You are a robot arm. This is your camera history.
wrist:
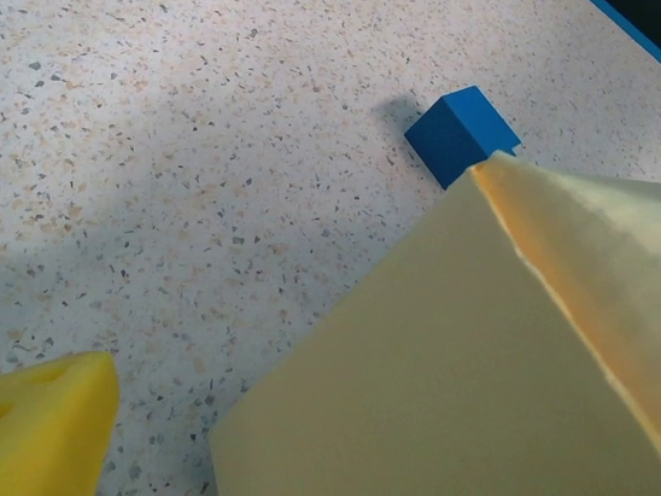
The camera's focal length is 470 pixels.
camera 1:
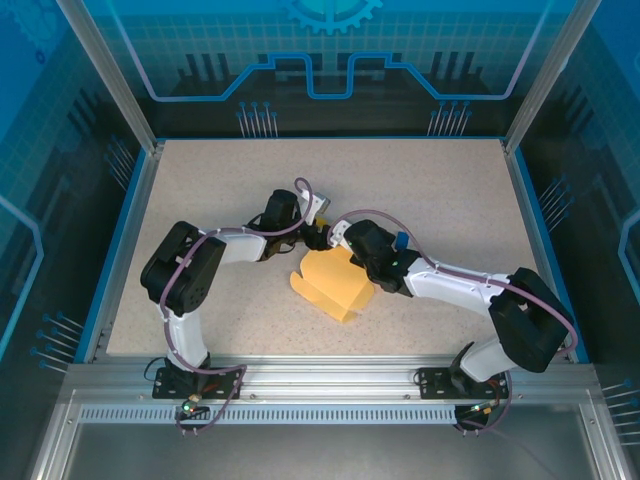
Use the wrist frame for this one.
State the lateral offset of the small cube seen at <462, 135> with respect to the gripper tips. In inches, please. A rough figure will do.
Probably 3 inches right.
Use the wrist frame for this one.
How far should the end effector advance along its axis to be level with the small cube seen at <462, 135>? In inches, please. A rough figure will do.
6 inches forward.
